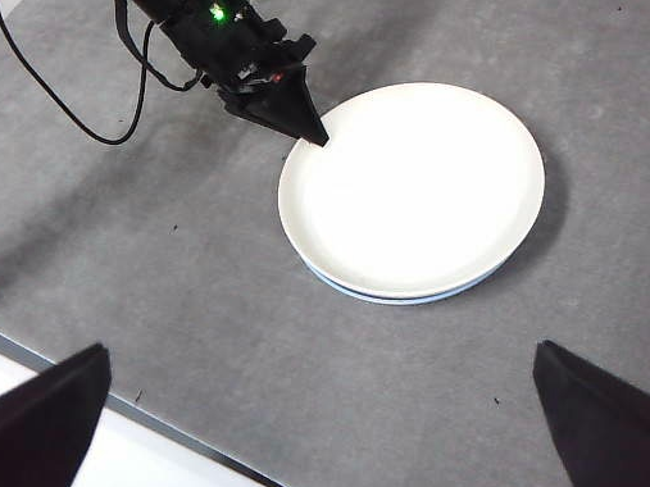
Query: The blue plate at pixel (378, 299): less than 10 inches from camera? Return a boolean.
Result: False
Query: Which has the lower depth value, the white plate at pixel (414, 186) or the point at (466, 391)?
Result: point at (466, 391)
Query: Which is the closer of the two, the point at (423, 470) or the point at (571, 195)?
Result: point at (423, 470)
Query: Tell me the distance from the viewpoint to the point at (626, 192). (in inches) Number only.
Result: 17.4
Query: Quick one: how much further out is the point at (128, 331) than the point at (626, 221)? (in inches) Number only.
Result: 2.8
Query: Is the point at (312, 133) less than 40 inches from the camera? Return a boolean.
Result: True
